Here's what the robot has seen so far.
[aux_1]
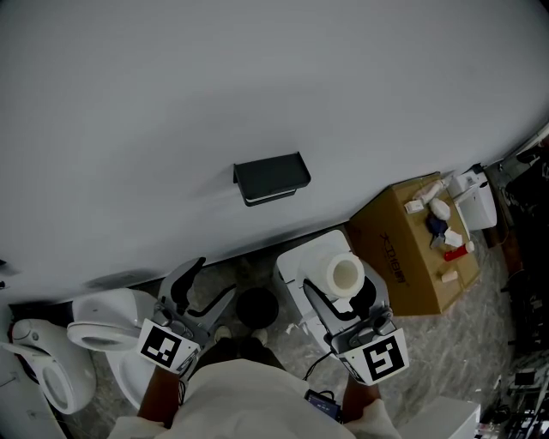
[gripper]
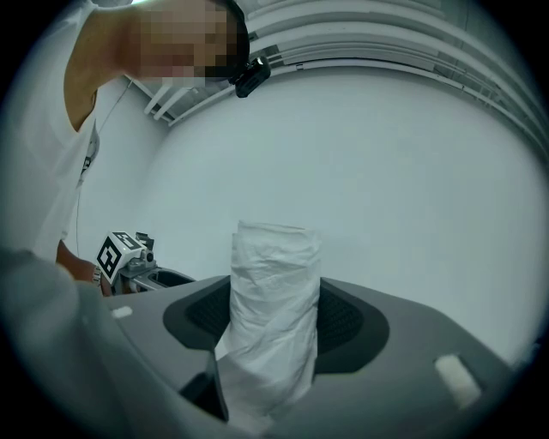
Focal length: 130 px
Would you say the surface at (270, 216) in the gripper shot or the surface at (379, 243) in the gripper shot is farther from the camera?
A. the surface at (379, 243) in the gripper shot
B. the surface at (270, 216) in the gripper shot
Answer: B. the surface at (270, 216) in the gripper shot
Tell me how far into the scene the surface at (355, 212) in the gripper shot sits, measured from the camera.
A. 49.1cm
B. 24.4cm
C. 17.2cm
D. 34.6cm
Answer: D. 34.6cm
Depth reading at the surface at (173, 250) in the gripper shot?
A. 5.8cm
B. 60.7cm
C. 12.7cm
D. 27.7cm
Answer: B. 60.7cm
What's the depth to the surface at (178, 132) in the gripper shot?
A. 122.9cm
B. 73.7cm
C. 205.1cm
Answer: A. 122.9cm
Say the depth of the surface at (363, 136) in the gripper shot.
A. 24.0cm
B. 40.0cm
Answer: B. 40.0cm
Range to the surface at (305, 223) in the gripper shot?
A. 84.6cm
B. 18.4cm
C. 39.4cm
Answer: C. 39.4cm
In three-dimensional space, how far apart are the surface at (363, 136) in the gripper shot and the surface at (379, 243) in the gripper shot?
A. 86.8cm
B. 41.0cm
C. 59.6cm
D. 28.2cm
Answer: B. 41.0cm
